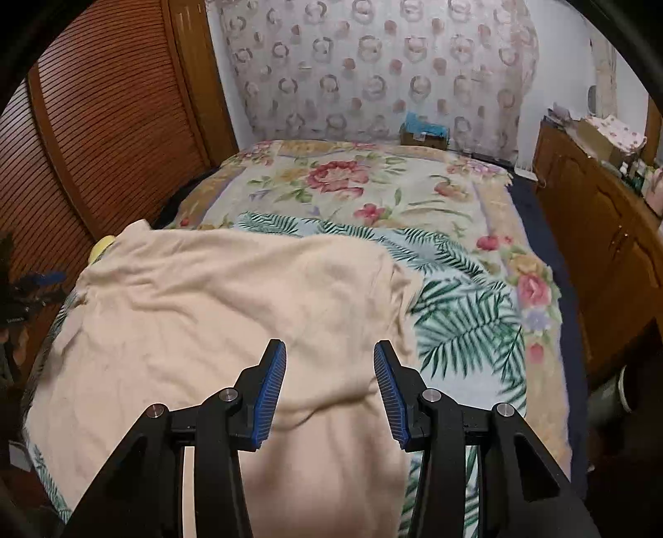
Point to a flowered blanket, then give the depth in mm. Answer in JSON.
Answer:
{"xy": [352, 182], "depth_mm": 932}

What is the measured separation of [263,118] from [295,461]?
7.208ft

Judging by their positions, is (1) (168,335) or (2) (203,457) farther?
(1) (168,335)

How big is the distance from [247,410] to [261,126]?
7.324ft

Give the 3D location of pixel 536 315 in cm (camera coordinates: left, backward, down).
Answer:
(-53.8, -49.3, 8.2)

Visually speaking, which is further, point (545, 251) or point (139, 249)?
point (545, 251)

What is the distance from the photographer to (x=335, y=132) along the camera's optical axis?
1702 millimetres

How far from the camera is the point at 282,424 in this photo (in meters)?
0.196

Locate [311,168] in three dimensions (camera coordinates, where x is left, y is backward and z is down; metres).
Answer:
(0.069, -1.052, -0.509)

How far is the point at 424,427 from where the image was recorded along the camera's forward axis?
0.218 ft

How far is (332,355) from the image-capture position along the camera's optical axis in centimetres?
23.4

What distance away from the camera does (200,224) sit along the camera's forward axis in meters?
0.836

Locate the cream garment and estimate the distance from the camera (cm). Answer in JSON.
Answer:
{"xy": [216, 298], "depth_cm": 29.4}

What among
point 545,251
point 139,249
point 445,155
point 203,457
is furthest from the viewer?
point 445,155

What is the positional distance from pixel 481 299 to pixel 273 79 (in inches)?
79.83

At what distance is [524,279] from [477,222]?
0.841 ft

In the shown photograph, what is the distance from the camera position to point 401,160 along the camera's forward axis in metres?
1.029

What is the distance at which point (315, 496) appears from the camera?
153 mm

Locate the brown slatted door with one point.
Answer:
(104,124)

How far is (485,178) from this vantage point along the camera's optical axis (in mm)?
909
